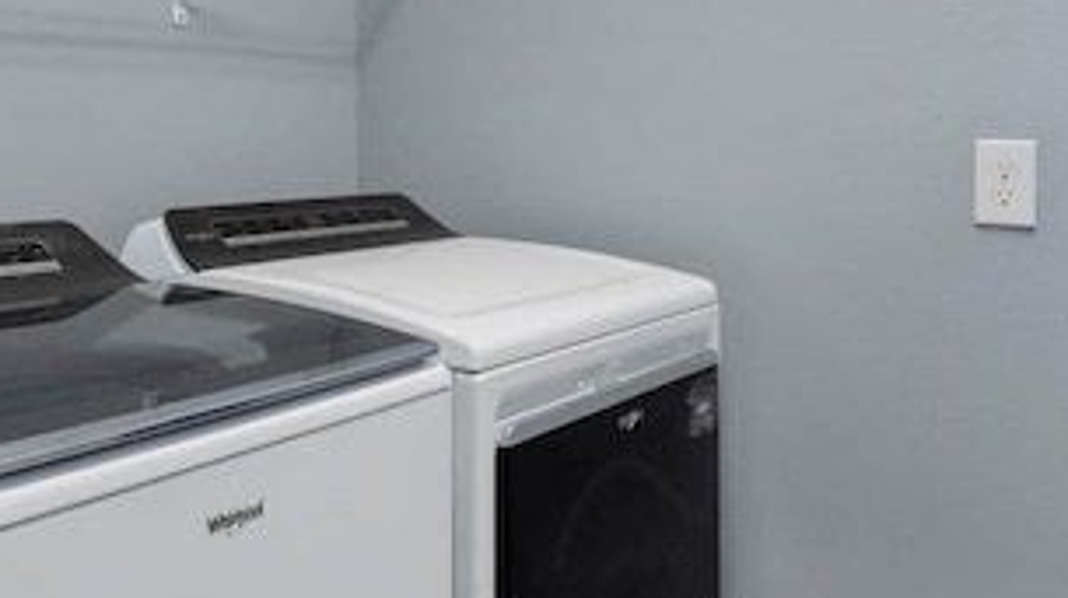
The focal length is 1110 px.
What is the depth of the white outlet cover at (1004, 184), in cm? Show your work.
Opposite edges: (1004, 138), (1004, 230)
Physical size ~ 13.1 cm
Size in the image = 230 - 138 = 92 px
Depth = focal length * physical size / size in the image = 1110 * 13.1 / 92 = 158.1 cm
